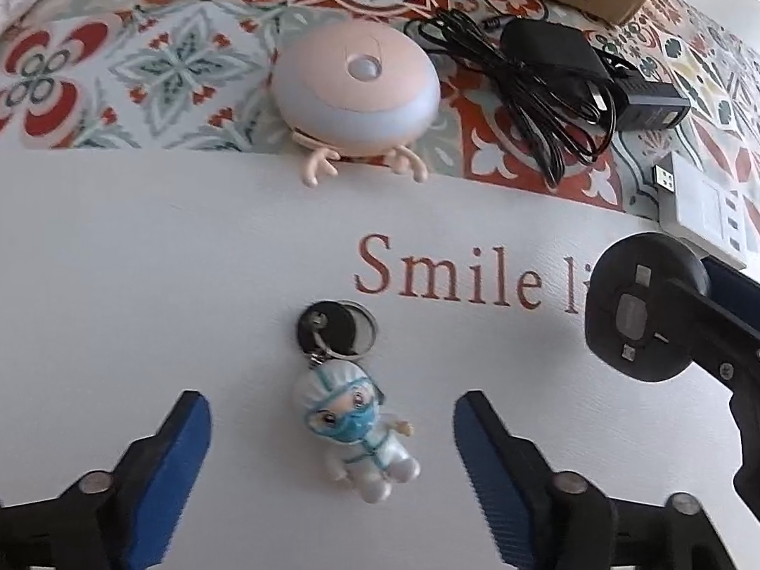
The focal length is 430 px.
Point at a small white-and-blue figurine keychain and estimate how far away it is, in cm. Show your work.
Pixel: (338, 400)
Endpoints: (299, 419), (380, 391)
Apparent size = sqrt((380 - 299)^2 + (419 - 391)^2) = 86 px
Physical size: about 2.8 cm
Distance = focal length * physical size / apparent size = 430 * 2.8 / 86 = 14.0 cm
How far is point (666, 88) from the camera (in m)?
0.180
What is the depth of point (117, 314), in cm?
16.1
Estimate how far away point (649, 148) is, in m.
0.199
